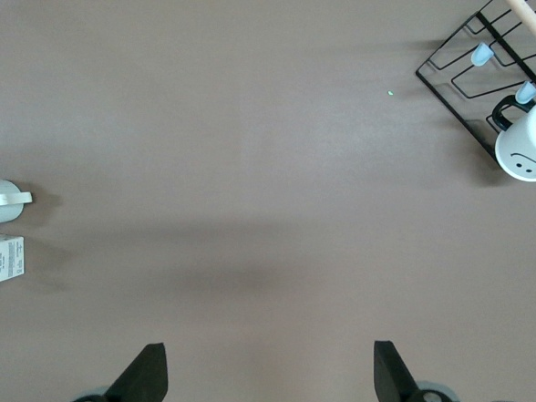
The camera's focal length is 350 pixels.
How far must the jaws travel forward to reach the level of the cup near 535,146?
289 mm.
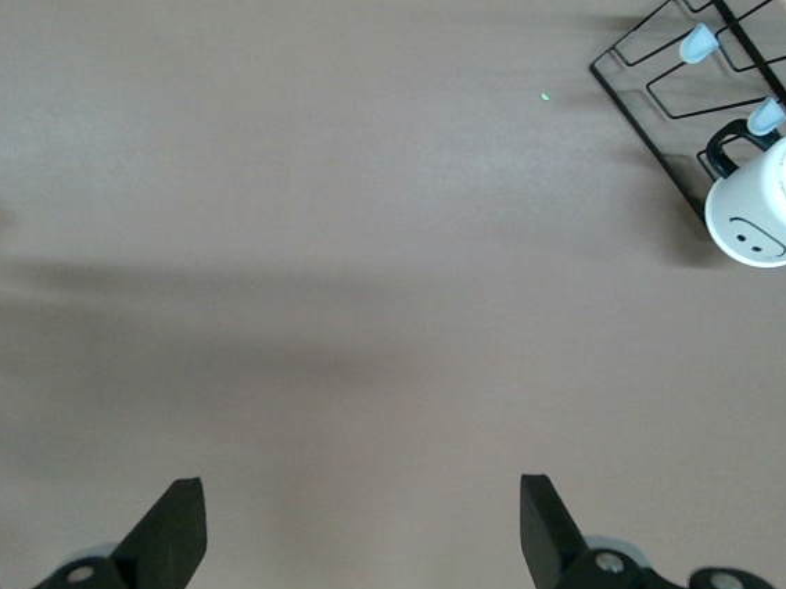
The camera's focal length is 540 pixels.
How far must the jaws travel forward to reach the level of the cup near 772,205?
240 mm.
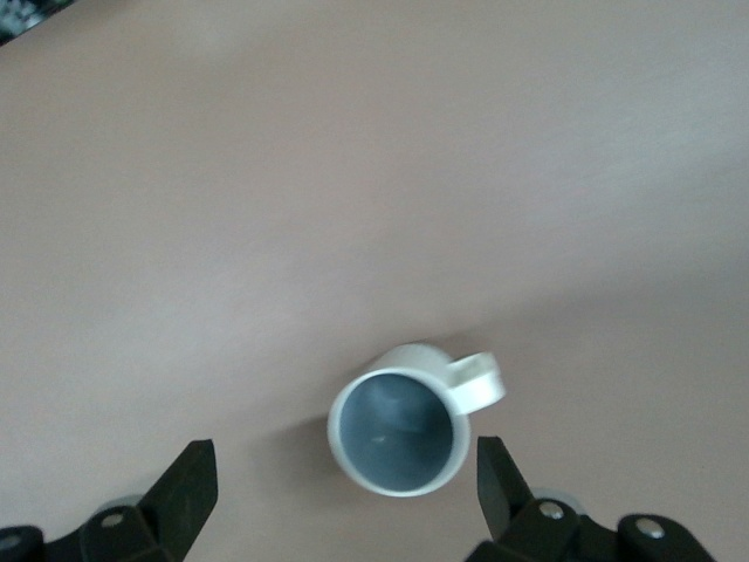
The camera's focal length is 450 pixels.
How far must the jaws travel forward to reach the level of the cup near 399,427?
162 mm.
